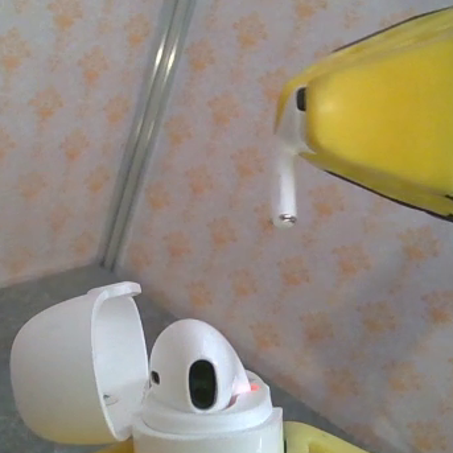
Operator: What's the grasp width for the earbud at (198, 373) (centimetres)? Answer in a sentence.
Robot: In reality, the earbud at (198, 373) is 1.3 centimetres wide.
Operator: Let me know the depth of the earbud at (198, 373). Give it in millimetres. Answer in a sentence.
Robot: The camera is separated from the earbud at (198, 373) by 67 millimetres.
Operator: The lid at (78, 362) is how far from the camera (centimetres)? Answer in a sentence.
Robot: In this image, the depth of the lid at (78, 362) is roughly 6.4 centimetres.
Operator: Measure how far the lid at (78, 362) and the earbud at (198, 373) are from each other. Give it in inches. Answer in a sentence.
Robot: The segment joining the lid at (78, 362) and the earbud at (198, 373) has a length of 0.6 inches.
